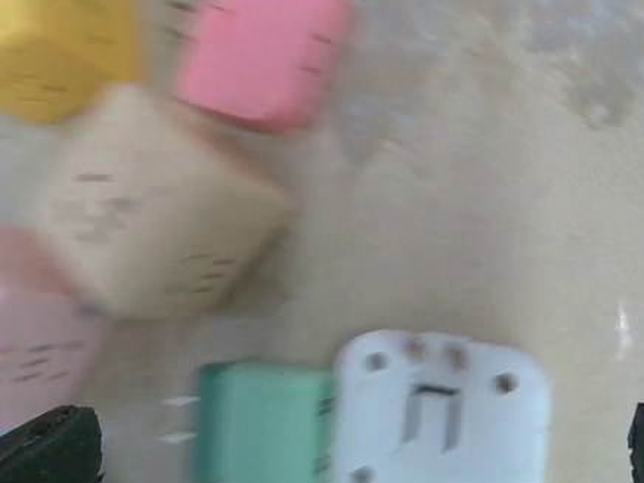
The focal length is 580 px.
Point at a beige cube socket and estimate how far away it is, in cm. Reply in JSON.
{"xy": [155, 211], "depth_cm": 16.8}
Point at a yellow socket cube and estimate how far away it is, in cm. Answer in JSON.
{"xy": [24, 12], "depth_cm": 20.1}
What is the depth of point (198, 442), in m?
0.185
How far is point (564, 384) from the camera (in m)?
0.176
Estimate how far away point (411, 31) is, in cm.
21.1
